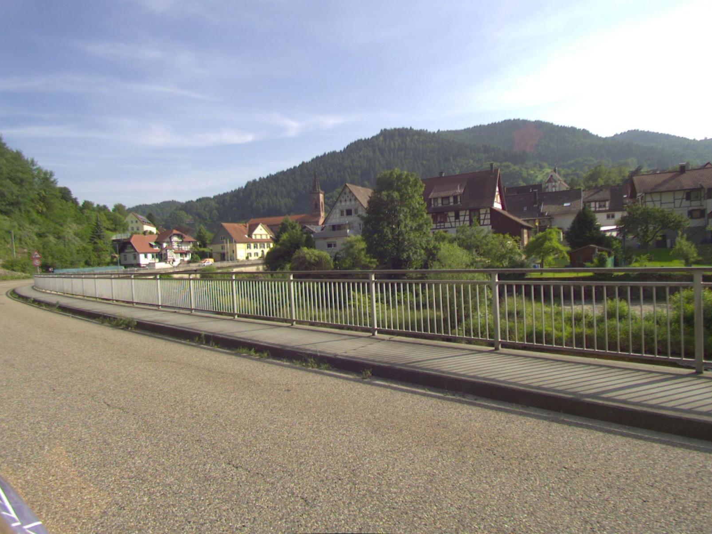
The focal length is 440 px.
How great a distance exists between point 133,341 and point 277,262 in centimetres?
6418

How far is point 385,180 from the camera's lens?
49.9 meters

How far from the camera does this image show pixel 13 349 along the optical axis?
9.24 meters

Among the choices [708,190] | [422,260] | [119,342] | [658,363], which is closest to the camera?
[119,342]

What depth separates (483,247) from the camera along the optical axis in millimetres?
55748

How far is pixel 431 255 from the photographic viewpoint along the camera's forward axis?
5703 cm

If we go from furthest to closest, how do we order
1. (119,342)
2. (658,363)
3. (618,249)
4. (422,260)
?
(618,249)
(422,260)
(658,363)
(119,342)

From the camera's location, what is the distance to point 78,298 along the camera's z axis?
22205mm

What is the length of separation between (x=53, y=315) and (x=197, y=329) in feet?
34.4

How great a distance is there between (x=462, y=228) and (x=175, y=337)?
158 feet

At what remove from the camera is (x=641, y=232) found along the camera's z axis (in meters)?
65.3

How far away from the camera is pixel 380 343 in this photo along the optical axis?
117 ft

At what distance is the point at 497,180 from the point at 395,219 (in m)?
29.5

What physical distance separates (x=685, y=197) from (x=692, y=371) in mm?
45280

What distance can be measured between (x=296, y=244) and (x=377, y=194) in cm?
2713

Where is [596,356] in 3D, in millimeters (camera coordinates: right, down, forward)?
(14939, 5367, 27809)

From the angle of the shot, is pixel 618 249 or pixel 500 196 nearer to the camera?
pixel 618 249

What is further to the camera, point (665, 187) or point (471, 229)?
point (665, 187)

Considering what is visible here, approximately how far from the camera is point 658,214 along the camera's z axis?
170 feet

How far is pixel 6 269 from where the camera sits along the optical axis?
7659 centimetres

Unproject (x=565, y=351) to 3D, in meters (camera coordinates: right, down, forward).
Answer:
(13.32, 5.25, 28.52)

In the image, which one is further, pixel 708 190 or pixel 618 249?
pixel 708 190

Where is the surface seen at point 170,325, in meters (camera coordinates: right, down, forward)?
(-4.67, 1.44, 11.11)
